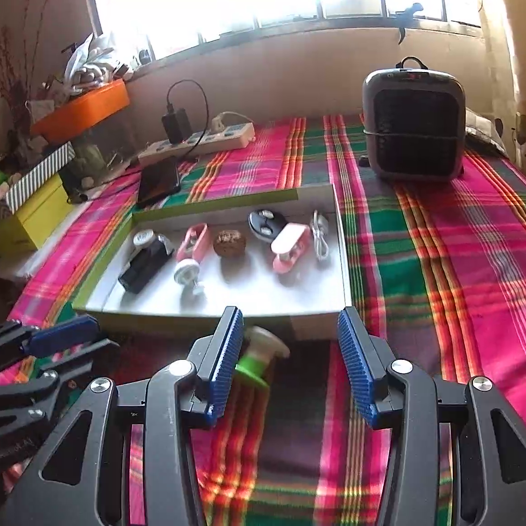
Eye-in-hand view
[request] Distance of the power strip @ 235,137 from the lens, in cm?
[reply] 46.6 centimeters
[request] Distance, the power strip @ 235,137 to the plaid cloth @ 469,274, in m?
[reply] 0.423 meters
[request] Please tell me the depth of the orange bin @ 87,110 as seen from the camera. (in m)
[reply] 0.433 meters
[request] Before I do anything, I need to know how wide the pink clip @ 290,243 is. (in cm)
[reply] 2.6 centimeters
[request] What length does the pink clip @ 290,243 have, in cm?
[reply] 4.7 centimeters
